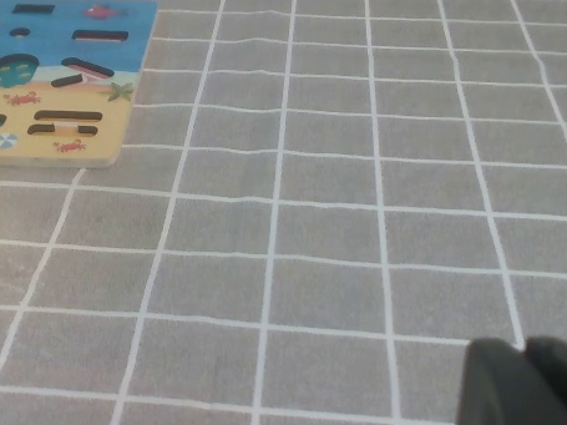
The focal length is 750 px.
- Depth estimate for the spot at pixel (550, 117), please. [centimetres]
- About 41.3 centimetres.
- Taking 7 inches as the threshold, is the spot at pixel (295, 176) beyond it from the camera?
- yes
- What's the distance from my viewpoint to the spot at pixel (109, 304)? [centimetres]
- About 30.0 centimetres.
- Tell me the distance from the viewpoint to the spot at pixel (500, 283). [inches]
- I'd say 12.4 inches.
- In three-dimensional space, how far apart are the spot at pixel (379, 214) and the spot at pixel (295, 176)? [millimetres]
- Somewhere around 47 millimetres.
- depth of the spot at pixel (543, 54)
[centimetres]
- Somewhere near 46.8 centimetres.
